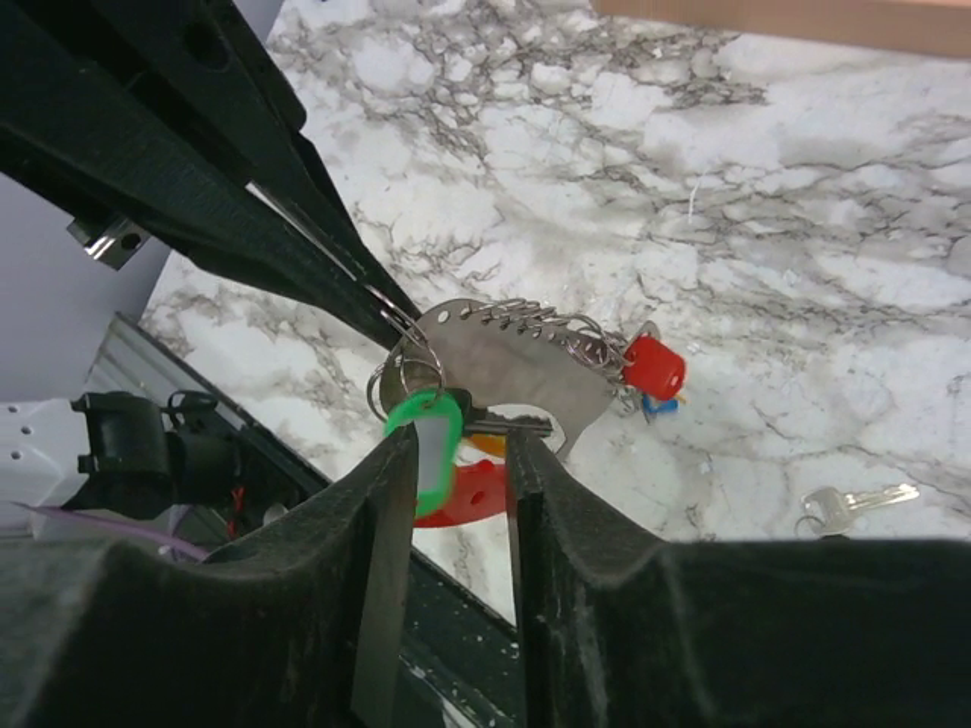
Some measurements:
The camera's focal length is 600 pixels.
1. If this photo were mirrored horizontally, would the silver key seen at <830, 508> appear to the left or right of the green tag seen at <433, 410>?
Left.
2. To narrow the gap between the silver key seen at <830, 508> and the green tag seen at <433, 410> by nudging only the green tag seen at <433, 410>, which side of the green tag seen at <433, 410> do you touch, right or left, in the camera's view?
Left.
3. Would a depth camera at this viewpoint give the green tag seen at <433, 410> a greater depth reading than the silver key seen at <830, 508>?
No.
